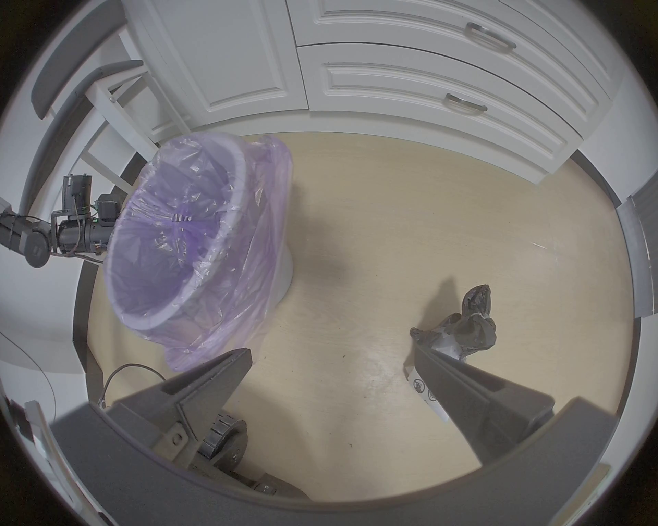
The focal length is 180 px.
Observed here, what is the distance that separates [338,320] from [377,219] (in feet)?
0.743

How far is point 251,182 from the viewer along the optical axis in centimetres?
13.9

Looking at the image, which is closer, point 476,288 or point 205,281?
point 205,281

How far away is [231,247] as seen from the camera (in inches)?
4.95

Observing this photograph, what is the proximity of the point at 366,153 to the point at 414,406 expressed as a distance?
1.968 feet

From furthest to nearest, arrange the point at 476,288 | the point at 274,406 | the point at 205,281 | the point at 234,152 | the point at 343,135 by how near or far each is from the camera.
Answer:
the point at 343,135, the point at 274,406, the point at 476,288, the point at 234,152, the point at 205,281

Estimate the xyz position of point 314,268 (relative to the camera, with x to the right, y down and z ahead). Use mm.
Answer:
(-30, 10, 357)

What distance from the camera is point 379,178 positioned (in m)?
0.407

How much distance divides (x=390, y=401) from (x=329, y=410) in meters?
0.114

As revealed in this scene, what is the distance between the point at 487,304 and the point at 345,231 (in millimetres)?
293

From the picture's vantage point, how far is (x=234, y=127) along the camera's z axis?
0.488 m

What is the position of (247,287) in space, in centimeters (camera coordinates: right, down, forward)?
(-7.4, 2.2, 15.2)

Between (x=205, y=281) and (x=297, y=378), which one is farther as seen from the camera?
(x=297, y=378)

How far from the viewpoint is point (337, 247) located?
0.365m

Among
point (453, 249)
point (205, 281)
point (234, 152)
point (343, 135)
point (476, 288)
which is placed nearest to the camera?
point (205, 281)

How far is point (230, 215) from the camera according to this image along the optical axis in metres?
0.122

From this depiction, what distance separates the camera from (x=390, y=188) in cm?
39.5

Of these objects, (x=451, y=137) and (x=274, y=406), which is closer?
(x=274, y=406)

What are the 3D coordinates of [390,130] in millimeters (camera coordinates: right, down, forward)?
(178, -383, 424)

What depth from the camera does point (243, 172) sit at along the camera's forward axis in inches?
5.35

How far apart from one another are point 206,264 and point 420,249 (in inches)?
14.33

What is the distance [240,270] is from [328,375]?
0.260m

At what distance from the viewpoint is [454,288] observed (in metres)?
0.313
